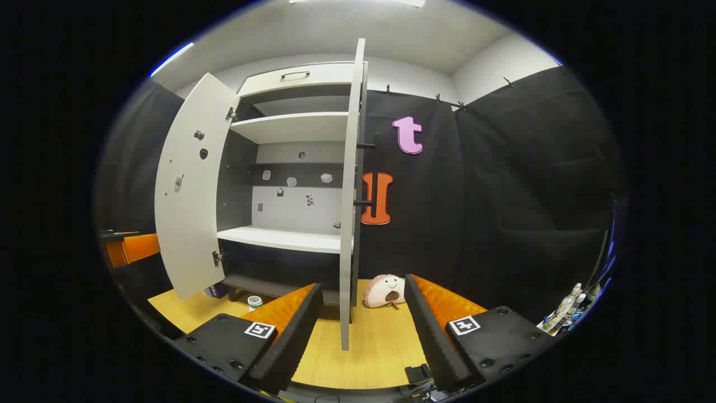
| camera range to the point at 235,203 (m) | 0.613 |
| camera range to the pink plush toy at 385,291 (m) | 0.657 |
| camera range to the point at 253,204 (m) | 0.730 |
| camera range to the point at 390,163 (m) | 0.967 |
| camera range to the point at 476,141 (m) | 0.888 |
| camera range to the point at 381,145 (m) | 0.970 |
